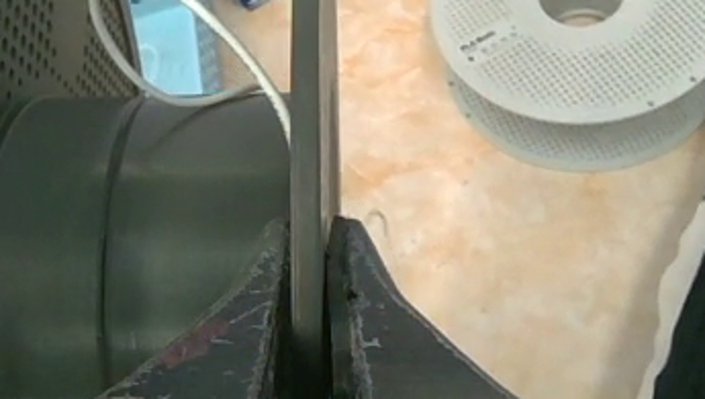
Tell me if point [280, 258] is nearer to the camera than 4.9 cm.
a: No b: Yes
a: No
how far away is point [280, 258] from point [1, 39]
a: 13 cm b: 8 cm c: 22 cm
b: 8 cm
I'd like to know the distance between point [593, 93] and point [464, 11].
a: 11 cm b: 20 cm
a: 11 cm
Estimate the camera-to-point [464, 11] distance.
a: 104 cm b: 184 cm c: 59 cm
c: 59 cm
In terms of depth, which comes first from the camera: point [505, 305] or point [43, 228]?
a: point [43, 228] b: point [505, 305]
a: point [43, 228]
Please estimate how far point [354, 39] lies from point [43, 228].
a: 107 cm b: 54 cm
b: 54 cm
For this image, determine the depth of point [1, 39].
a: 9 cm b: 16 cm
b: 16 cm
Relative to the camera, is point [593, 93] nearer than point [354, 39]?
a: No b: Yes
b: Yes
